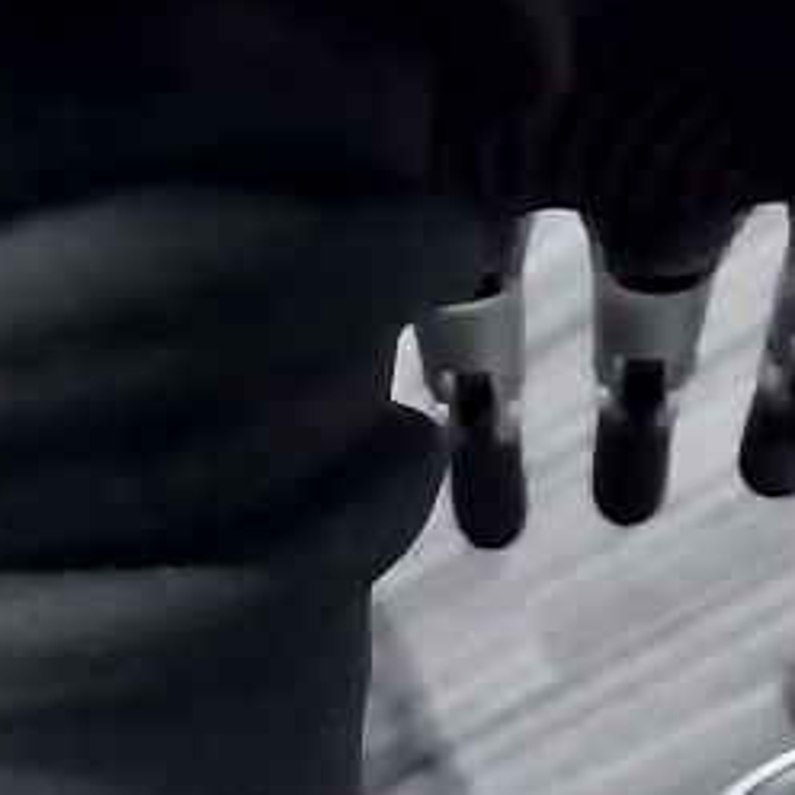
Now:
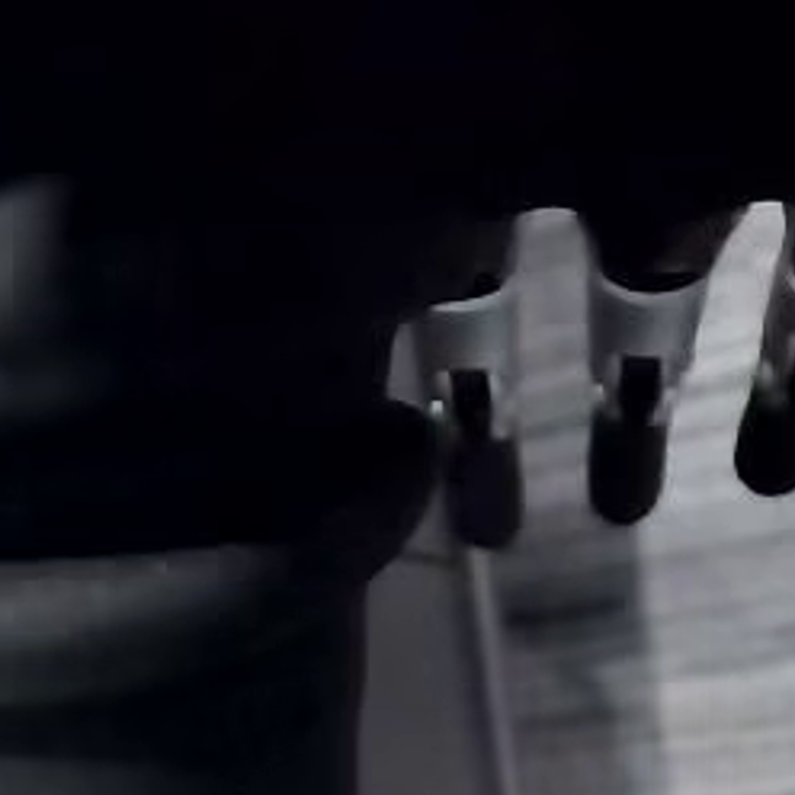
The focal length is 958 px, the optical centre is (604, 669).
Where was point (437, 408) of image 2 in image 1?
on the gripper
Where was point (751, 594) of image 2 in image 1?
out of view
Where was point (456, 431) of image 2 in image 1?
on the gripper
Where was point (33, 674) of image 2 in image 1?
on the gripper
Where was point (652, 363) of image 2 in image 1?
on the gripper
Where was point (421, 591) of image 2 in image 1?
out of view
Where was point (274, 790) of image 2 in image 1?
on the gripper
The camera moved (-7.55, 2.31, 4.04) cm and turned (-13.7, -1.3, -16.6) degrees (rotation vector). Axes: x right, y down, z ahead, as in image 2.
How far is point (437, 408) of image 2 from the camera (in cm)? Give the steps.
Same point in image 1: it moves with the camera, so can't triangulate
Depth by eye: about 14.0 cm
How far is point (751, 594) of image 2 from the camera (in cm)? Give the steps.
Same point in image 1: out of view, so can't triangulate
Depth by eye: about 54.2 cm
